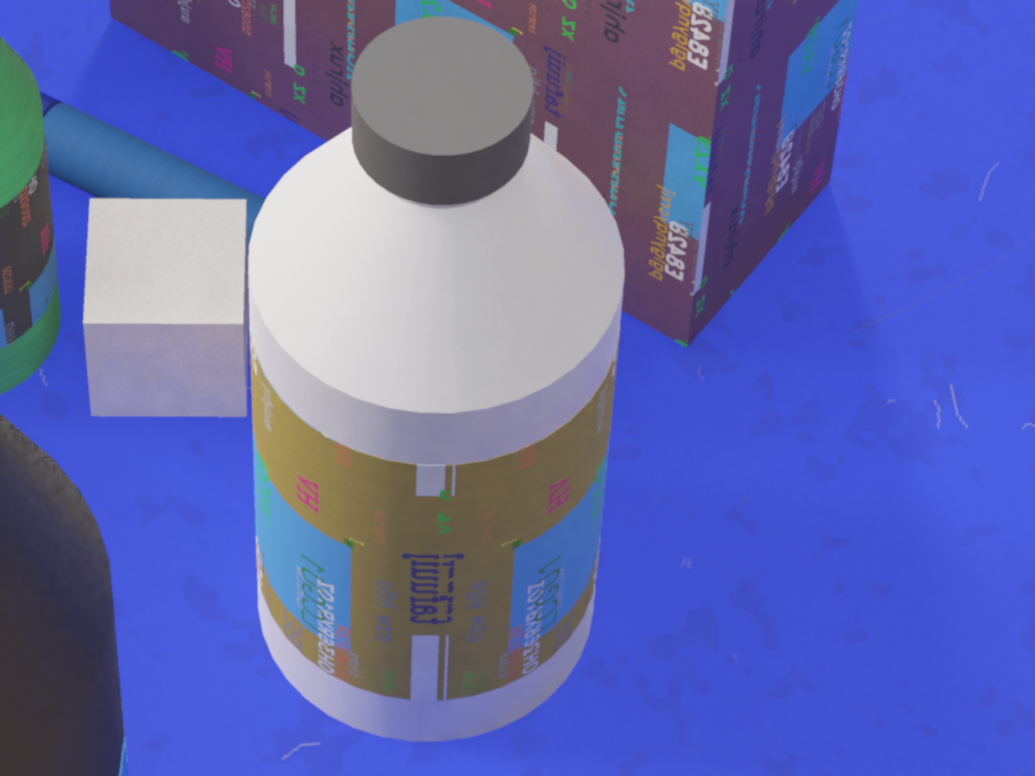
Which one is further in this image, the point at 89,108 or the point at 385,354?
the point at 89,108

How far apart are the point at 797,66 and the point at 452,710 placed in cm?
14.5

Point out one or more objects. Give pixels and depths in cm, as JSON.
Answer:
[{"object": "cube", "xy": [166, 307], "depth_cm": 78.9}]

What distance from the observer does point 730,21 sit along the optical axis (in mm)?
747

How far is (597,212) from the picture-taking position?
70.1 centimetres

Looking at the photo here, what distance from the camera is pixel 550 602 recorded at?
74.6 centimetres

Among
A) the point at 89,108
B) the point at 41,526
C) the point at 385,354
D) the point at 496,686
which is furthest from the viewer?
the point at 89,108

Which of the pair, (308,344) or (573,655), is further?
(573,655)

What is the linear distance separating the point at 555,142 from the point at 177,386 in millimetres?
90

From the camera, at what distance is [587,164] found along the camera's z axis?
2.632 ft

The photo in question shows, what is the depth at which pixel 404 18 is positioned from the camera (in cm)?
80.6

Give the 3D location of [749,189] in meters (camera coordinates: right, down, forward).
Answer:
(0.046, -0.040, 0.808)

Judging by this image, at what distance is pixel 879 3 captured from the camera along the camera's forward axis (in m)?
0.884

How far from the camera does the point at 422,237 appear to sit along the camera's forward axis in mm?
671

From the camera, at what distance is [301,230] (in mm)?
687

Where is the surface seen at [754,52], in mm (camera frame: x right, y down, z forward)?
(45, -64, 767)

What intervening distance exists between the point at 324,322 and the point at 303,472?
0.040 m

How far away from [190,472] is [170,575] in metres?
0.025
